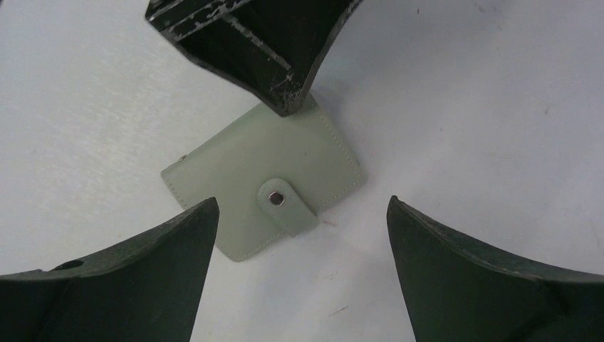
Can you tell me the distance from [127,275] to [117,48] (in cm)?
16.7

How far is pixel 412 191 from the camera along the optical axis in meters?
0.22

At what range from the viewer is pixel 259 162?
194 mm

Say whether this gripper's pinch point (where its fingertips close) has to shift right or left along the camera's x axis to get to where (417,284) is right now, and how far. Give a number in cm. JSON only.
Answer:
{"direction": "right", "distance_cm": 4.2}

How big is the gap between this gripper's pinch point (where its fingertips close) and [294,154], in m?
0.05

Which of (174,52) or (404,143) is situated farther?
(404,143)

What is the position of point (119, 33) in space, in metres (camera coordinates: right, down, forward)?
(-0.113, -0.083, 0.185)

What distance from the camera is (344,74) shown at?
0.20 m

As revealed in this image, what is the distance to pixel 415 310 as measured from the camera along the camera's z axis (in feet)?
0.37

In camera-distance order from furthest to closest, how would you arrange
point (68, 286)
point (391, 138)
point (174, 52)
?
1. point (391, 138)
2. point (174, 52)
3. point (68, 286)

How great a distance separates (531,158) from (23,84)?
0.34m

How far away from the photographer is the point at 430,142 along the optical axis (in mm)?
213

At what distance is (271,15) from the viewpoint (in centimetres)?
11.3

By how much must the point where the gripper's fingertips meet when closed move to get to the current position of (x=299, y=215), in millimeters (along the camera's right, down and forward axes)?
(-2, 12, 48)

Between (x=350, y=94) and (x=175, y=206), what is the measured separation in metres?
0.14

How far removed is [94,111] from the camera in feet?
0.62

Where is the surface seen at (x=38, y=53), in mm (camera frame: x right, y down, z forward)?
(-159, -71, 182)

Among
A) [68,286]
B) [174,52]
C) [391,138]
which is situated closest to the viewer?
[68,286]

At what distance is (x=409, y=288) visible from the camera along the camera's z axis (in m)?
0.12

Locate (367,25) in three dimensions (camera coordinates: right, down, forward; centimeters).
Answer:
(4.1, -9.4, 19.7)

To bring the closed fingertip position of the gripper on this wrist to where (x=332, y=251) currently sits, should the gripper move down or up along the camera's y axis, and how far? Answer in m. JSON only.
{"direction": "down", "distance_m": 0.040}

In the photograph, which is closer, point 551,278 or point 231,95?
point 551,278

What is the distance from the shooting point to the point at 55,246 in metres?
0.20

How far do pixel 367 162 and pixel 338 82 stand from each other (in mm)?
57

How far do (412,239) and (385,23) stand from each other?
148mm

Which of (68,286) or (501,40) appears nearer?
(68,286)

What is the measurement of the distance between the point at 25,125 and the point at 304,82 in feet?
0.58
